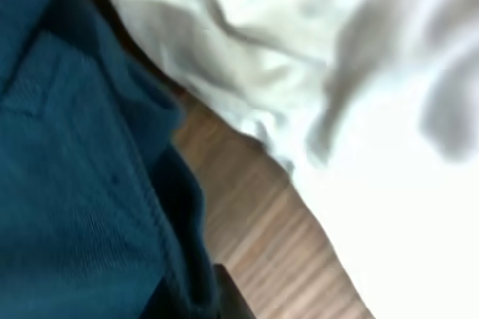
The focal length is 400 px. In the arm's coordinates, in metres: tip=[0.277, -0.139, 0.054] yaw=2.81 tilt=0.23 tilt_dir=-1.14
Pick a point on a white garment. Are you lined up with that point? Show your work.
White garment: pixel (382, 35)
Going straight down, the gripper lands at: (230, 182)
Error right in the image ≈ 0.043 m
Error up in the image ≈ 0.055 m
Image right, in the arm's axes = (cos(yaw), sin(yaw)) = (cos(2.81), sin(2.81)) = (-0.946, 0.326)
Image up, in the arm's axes = (-sin(yaw), cos(yaw)) = (-0.326, -0.946)
Move = error right × image right + error up × image up = 0.043 × (-0.946, 0.326) + 0.055 × (-0.326, -0.946) = (-0.059, -0.038) m
Goal = tip + move = (0.277, -0.139) + (-0.059, -0.038) = (0.218, -0.177) m
Distance to move = √((-0.059)² + (-0.038)²) = 0.070 m
Lined up (within 0.02 m)? 0.070 ≥ 0.02, so no
